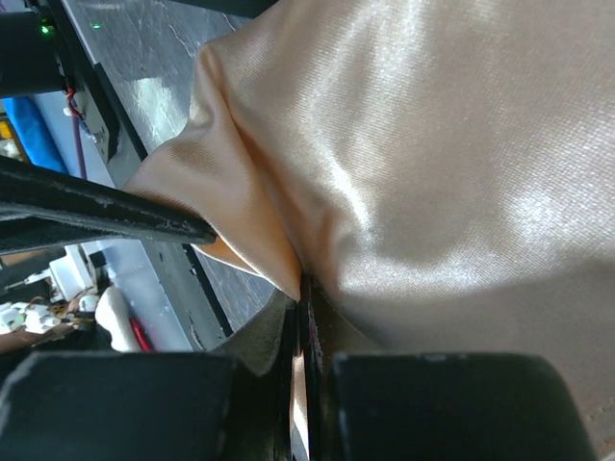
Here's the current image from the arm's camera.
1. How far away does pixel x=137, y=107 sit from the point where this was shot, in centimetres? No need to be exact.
About 25 cm
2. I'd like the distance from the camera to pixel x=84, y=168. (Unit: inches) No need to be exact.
About 16 in
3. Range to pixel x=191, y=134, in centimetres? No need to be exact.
About 11 cm
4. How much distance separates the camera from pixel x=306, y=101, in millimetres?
About 99 mm
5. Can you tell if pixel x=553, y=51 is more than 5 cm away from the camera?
Yes
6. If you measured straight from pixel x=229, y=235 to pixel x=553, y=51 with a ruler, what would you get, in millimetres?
About 86 mm
